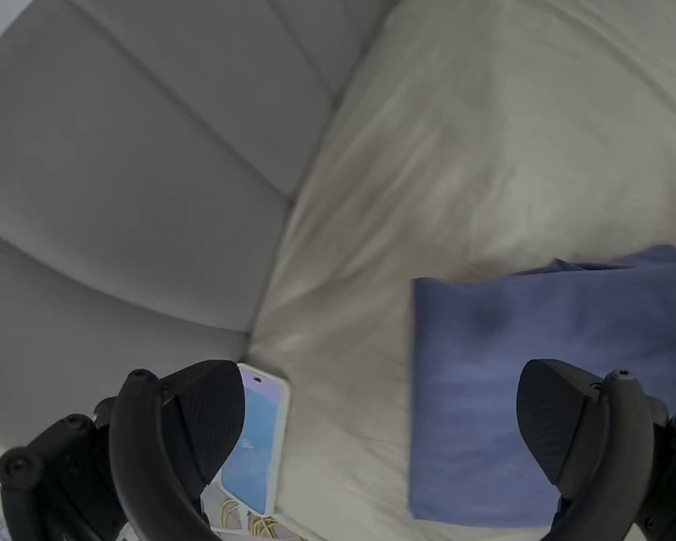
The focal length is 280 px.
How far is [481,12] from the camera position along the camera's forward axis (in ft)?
0.955

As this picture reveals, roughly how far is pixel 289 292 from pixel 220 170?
0.134 metres

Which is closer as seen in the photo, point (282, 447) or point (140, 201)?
point (140, 201)

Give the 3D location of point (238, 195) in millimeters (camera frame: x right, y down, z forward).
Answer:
(-96, -68, 254)

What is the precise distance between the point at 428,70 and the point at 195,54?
0.282 m

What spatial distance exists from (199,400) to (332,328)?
0.183 m

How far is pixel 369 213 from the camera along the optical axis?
0.884 feet

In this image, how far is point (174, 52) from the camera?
0.519 ft

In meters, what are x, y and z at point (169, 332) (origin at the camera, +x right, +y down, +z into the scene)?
(-0.154, 0.059, 0.232)

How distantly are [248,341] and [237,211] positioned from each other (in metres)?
0.138

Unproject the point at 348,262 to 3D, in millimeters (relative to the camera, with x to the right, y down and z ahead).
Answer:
(9, -7, 265)

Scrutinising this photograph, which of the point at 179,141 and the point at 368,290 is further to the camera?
the point at 368,290

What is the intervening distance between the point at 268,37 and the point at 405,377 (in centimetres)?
34.9

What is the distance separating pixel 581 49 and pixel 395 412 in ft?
1.551

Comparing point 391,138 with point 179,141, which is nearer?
point 179,141

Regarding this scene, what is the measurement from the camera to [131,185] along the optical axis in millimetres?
167

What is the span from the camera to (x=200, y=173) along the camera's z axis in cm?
21.5

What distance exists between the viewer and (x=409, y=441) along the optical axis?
0.194 m

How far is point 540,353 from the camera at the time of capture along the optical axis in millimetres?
166

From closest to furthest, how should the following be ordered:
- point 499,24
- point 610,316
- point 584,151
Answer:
point 610,316, point 584,151, point 499,24

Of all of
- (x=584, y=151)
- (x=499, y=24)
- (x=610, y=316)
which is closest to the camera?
(x=610, y=316)

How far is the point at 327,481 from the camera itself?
0.693 feet

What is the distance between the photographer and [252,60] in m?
0.222
